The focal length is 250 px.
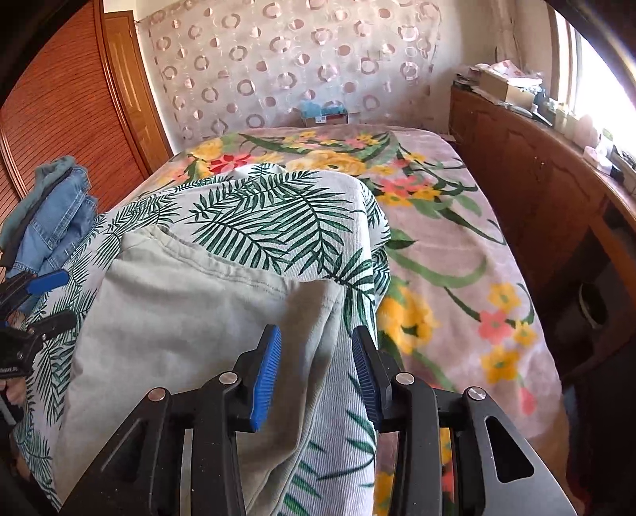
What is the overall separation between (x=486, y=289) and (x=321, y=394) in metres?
0.472

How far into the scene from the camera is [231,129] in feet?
5.615

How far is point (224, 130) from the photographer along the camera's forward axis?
172.1 cm

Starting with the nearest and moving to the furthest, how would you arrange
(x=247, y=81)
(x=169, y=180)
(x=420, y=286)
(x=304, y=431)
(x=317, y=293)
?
(x=304, y=431) → (x=317, y=293) → (x=420, y=286) → (x=169, y=180) → (x=247, y=81)

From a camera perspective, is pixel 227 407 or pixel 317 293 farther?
pixel 317 293

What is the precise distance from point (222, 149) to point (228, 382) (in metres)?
1.266

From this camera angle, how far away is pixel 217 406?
63mm

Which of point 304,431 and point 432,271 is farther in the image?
point 432,271

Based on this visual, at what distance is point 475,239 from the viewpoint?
1.689ft

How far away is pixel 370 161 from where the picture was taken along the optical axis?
822mm

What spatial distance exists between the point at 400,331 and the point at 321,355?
0.317m

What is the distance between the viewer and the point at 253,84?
1422 mm

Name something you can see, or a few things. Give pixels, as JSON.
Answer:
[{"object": "palm-leaf sheet", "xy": [278, 214]}]

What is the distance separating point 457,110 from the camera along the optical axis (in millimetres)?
1281

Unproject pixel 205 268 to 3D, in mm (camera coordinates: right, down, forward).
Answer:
(-86, -3, 178)

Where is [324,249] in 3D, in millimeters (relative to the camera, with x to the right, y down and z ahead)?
(7, -17, 189)

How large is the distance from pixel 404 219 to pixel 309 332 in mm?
539

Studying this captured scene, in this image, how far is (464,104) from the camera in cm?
116.5
